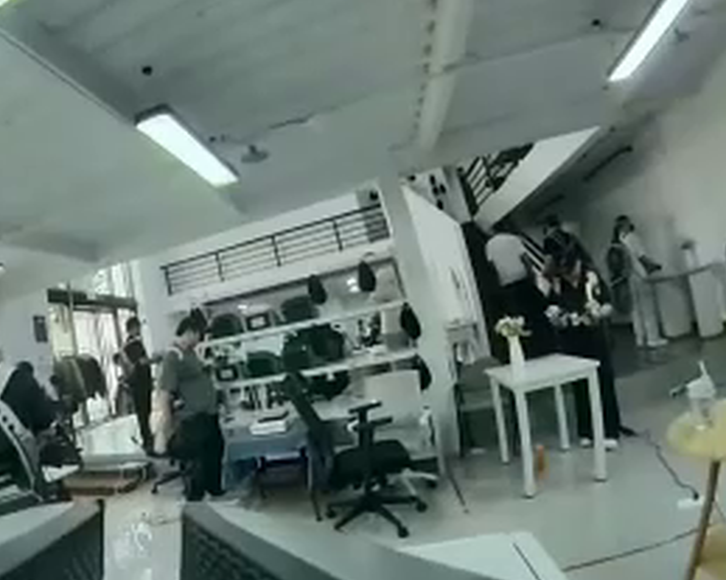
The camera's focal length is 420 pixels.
The spot at pixel x=295, y=438 has a depth from the camera of 9.6 ft.
The depth at the spot at pixel x=421, y=222 is 22.7 ft.
The depth of the spot at pixel x=463, y=135 is 14.2 ft.
The Euclidean distance from the spot at pixel x=295, y=438 to the spot at pixel x=332, y=275 measures 5.3 ft.
The spot at pixel x=517, y=354 and the spot at pixel x=396, y=449 sit about 3.9 ft from each other.
